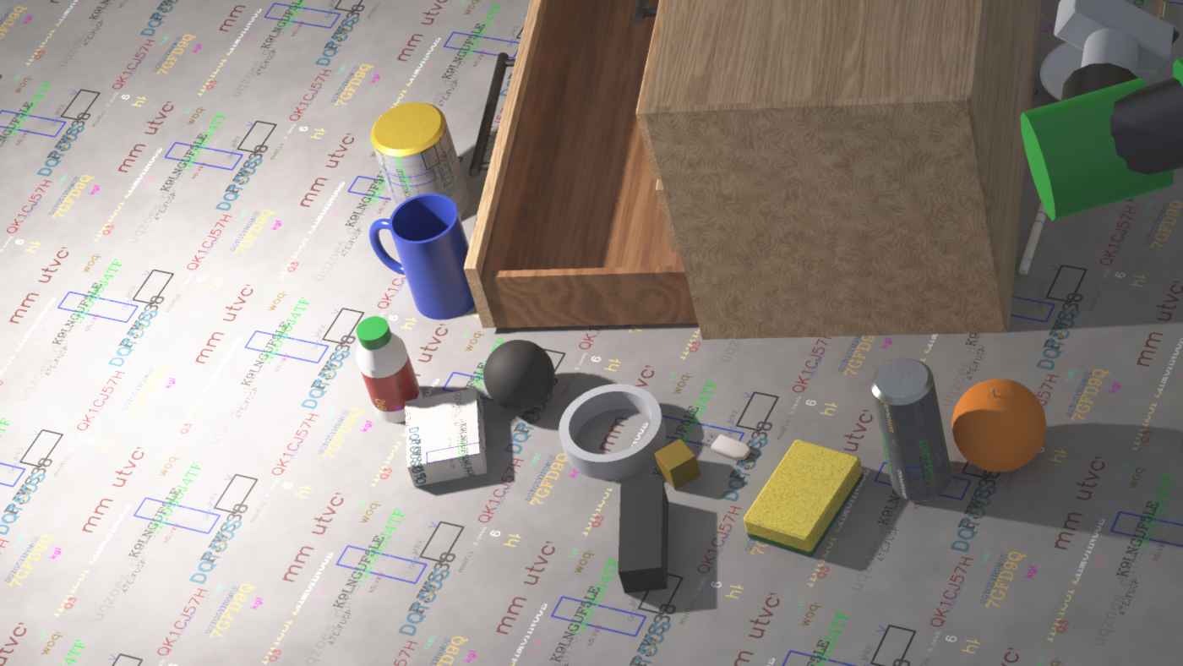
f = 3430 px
i need the depth for the box at (445, 437)
Use meters.
Answer:
3.11 m
How much distance separates the camera from the can at (911, 429) in meters?
Answer:
2.91 m
Depth to the cube at (678, 464), please. Use meters.
Answer:
3.03 m
Tell me the distance between the camera and pixel (344, 472). Use meters.
Answer:
3.14 m
depth of pixel (498, 287)
Use meters.
Answer:
3.18 m
Is pixel (983, 471) less than 2.3 m out from the lens? Write 1 for yes and 0 for no.
Answer:
0
Distance between the can at (911, 429) and the cube at (678, 464) please
Use meters.
Answer:
0.23 m
What's the depth of the USB stick at (727, 446) in this frame in meters?
Answer:
3.06 m
